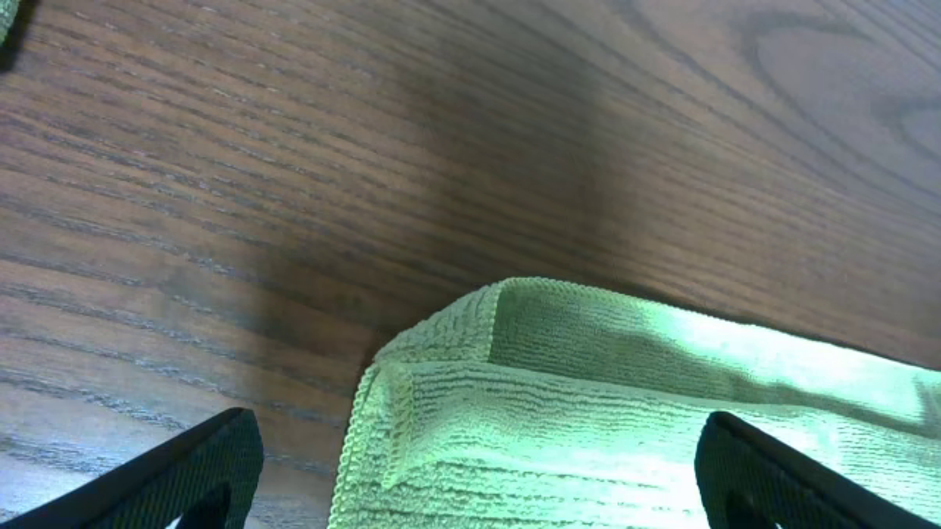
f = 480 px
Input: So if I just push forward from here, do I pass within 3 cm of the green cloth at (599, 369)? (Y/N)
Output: N
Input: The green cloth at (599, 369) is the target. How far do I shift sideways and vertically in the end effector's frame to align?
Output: Shift 4.7 cm right and 4.1 cm down.
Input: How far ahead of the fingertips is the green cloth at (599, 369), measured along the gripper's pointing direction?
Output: Around 7.2 cm to go.
